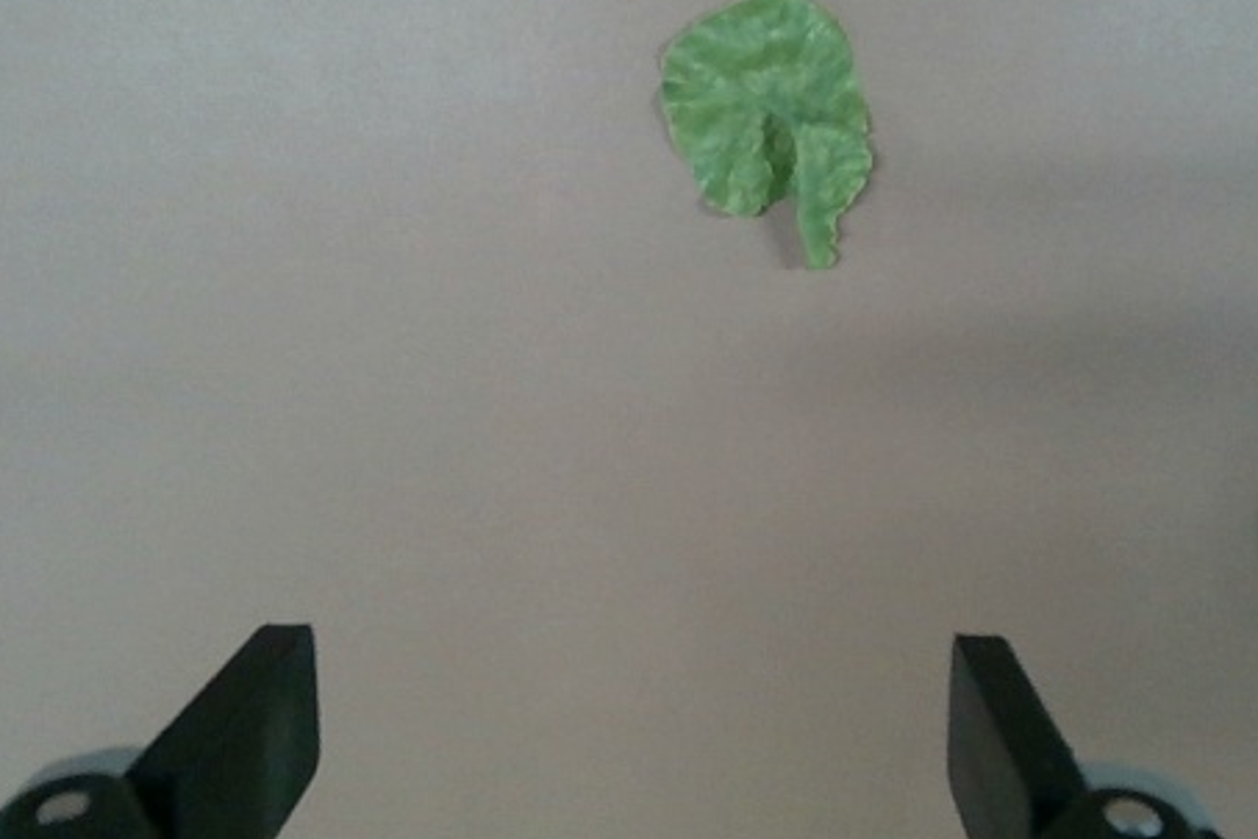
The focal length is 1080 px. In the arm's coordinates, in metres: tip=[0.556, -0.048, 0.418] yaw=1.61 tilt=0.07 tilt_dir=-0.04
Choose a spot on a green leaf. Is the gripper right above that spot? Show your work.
Green leaf: at (765, 104)
Spot straight below the gripper: (687, 276)
Gap right in the picture ≈ 0.041 m
Gap up in the picture ≈ 0.090 m
Picture right, in the arm's axes = (cos(yaw), sin(yaw)) = (cos(1.61), sin(1.61)) = (-0.039, 0.999)
Picture up, in the arm's axes = (-sin(yaw), cos(yaw)) = (-0.999, -0.039)
Move = gap right · picture right + gap up · picture up = 0.041 · (-0.039, 0.999) + 0.090 · (-0.999, -0.039) = (-0.092, 0.037) m
Target = tip + move = (0.556, -0.048) + (-0.092, 0.037) = (0.464, -0.011) m
Length of the move = √((-0.092)² + 0.037²) = 0.099 m
Lined up (within 0.02 m)? 0.099 ≥ 0.02, so no
